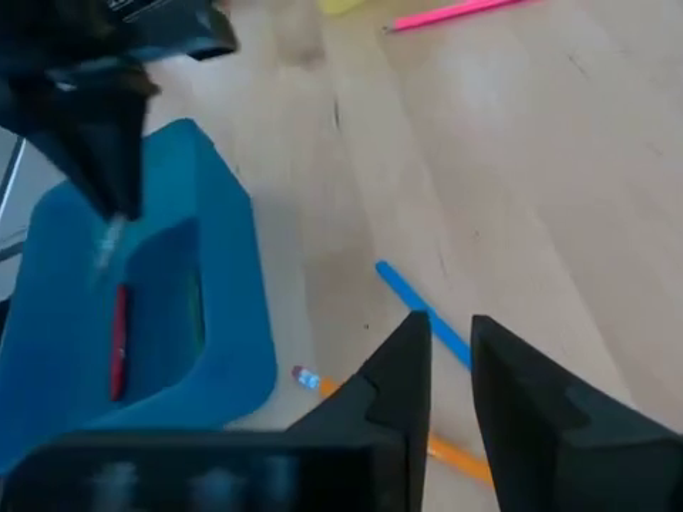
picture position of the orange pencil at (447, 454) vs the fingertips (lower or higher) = Lower
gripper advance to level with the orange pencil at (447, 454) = 6.9 cm
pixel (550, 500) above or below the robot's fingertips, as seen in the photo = Below
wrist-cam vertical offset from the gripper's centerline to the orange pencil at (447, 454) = Down by 10.6 cm
